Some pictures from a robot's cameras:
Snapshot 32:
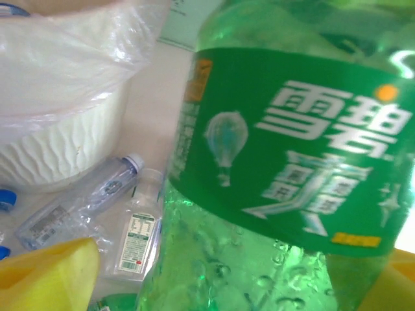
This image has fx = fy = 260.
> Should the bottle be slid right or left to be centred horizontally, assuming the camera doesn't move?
right
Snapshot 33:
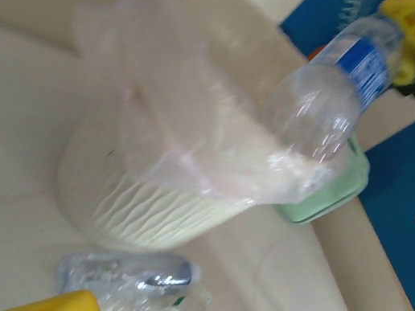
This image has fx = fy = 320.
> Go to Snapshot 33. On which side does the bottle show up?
right
